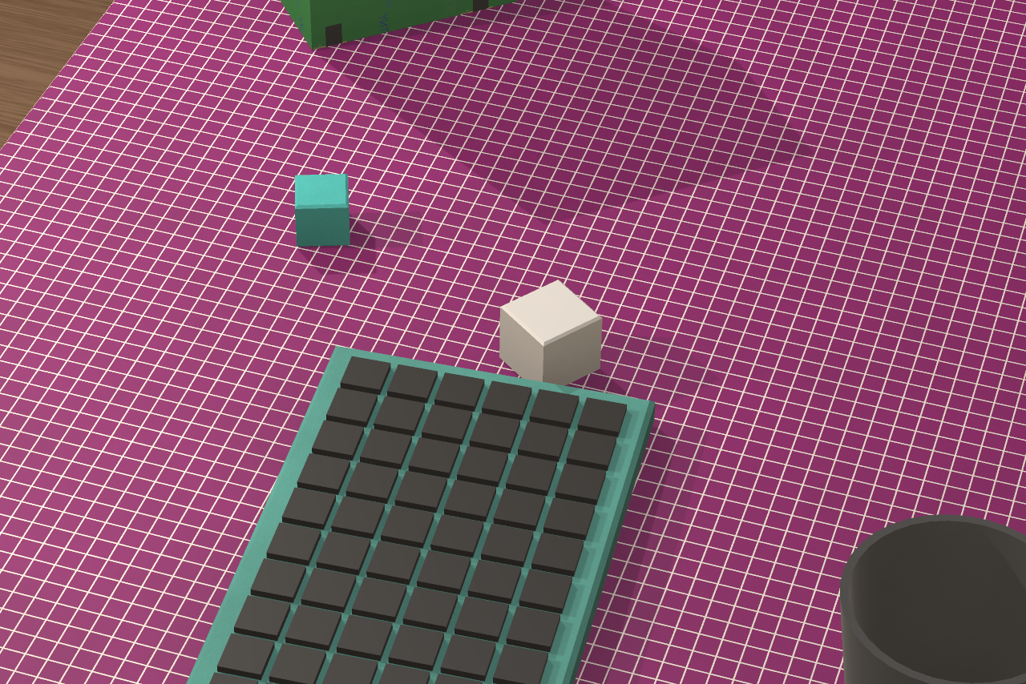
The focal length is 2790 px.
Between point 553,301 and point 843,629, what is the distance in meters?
0.246

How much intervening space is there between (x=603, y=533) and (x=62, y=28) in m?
1.697

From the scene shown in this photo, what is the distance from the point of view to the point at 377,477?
3.440ft

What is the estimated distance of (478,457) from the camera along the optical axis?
105.7 cm

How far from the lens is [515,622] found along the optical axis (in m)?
0.994

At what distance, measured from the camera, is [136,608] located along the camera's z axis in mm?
1020

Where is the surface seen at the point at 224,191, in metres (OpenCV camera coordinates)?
(-0.125, -0.065, 1.203)

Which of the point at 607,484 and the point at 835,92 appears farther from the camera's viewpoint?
the point at 835,92

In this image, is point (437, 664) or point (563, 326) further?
point (563, 326)

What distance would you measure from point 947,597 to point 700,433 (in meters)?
0.170

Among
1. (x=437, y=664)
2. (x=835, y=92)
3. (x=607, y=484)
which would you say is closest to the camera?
(x=437, y=664)

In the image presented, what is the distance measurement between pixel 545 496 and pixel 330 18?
0.321 m

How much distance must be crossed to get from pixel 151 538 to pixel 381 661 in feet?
0.381

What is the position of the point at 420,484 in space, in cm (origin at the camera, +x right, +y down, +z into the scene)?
(-3.5, 5.4, 104.6)

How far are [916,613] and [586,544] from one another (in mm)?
136

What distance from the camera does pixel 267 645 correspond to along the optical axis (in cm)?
98.5

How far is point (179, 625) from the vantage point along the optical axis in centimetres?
101.4

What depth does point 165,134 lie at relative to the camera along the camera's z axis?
1233mm

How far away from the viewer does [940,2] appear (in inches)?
51.82

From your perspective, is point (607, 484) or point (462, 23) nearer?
point (607, 484)

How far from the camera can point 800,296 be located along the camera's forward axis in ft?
3.792

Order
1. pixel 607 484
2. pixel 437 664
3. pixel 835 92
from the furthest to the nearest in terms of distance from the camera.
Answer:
pixel 835 92, pixel 607 484, pixel 437 664

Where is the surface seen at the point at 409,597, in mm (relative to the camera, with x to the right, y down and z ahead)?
(-37, 92, 1007)
